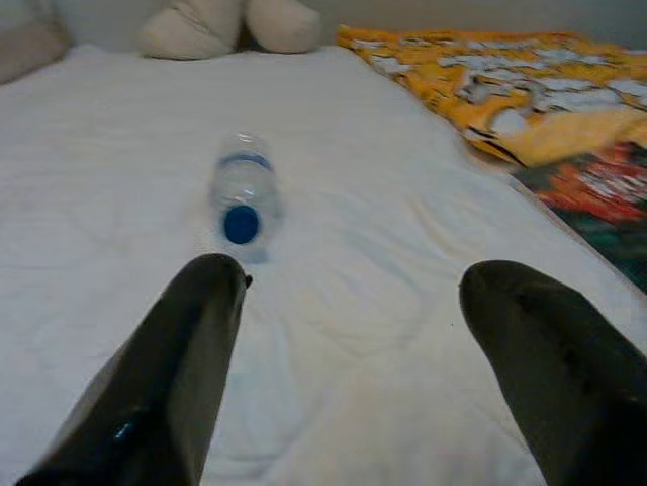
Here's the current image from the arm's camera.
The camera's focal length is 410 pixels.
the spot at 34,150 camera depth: 53.2cm.
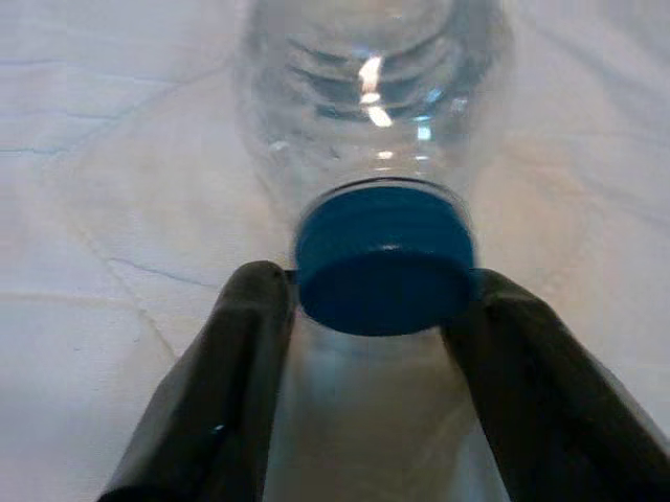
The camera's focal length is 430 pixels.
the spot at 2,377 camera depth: 9.3cm.
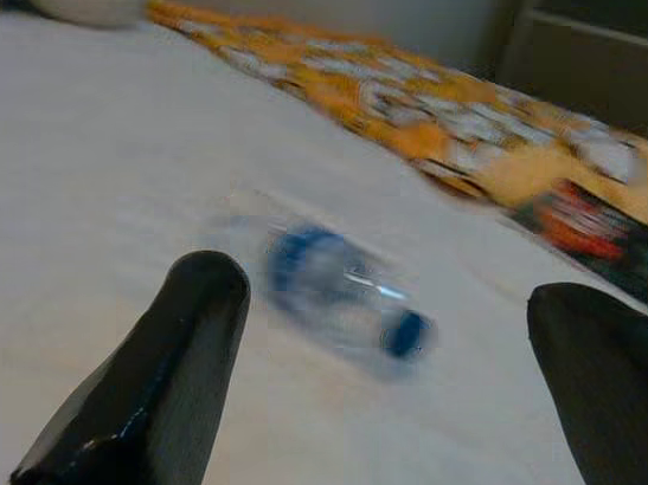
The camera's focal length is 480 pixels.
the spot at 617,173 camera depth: 62.9cm.
